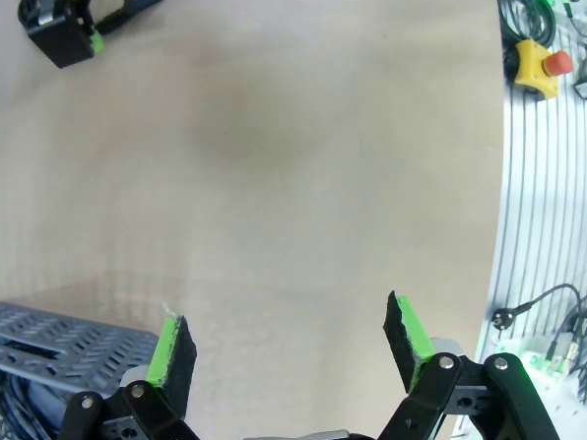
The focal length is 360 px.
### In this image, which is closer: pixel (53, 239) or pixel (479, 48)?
Pixel (53, 239).

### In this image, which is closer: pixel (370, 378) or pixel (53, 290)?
Pixel (53, 290).

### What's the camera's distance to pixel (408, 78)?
Around 11.9 inches.

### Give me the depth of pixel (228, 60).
Around 11.1 inches.

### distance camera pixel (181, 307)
Around 11.4 inches.

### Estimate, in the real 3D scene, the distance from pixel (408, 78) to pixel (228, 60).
Around 6.4 inches.

